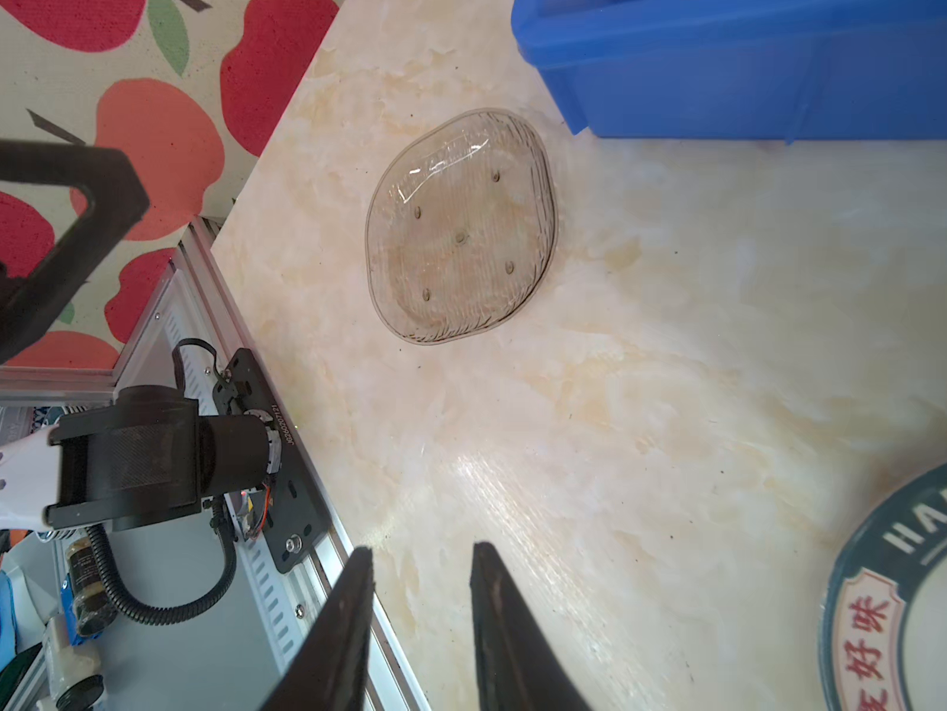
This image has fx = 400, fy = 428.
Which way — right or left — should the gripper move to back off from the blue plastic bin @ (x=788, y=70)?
Left.
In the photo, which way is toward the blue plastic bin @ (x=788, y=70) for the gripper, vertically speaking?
Up.
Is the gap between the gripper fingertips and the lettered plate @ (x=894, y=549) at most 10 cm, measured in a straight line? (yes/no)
No.
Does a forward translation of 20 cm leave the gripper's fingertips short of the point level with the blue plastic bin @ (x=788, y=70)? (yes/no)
No.
